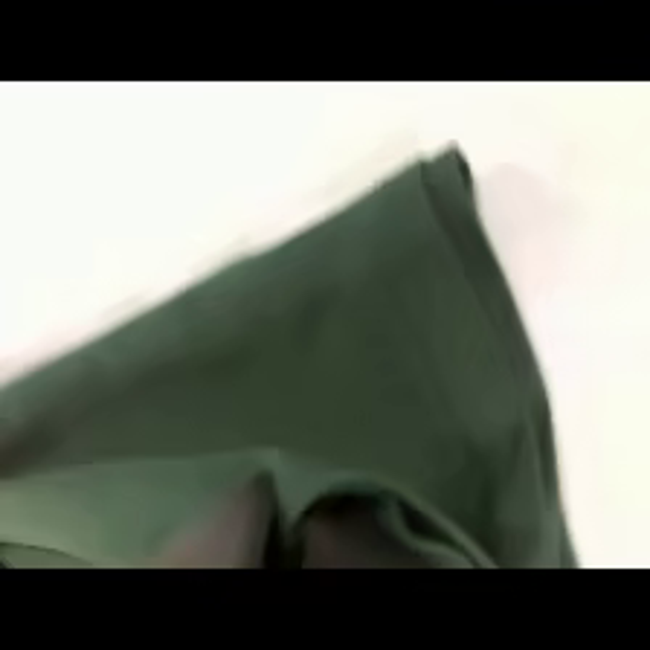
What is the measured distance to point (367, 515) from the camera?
16.2cm

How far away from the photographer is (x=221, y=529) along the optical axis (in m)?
0.149

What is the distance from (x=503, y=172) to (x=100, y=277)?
22.2 centimetres

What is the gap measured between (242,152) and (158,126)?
0.170ft

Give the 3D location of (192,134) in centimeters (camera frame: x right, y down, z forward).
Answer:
(-3.7, -9.3, 27.3)

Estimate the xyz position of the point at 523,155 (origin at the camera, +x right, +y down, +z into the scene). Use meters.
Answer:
(0.068, -0.058, 0.188)

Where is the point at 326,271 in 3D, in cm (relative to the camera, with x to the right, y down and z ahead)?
(1.5, -3.0, 22.4)

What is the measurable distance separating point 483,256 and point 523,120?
0.039 metres

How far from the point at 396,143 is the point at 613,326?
0.087 m

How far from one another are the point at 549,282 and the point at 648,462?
5.7 centimetres

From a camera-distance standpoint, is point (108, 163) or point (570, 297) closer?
point (570, 297)

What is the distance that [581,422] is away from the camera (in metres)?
0.195

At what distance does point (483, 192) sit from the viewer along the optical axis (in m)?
0.199

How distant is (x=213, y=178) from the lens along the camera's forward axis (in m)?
0.271

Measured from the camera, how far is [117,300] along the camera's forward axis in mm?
340

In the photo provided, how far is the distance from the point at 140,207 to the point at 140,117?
0.039 metres

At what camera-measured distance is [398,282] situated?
21.5 cm

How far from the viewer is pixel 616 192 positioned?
174 millimetres

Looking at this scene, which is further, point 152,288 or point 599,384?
point 152,288

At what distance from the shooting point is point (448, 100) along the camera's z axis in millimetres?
198
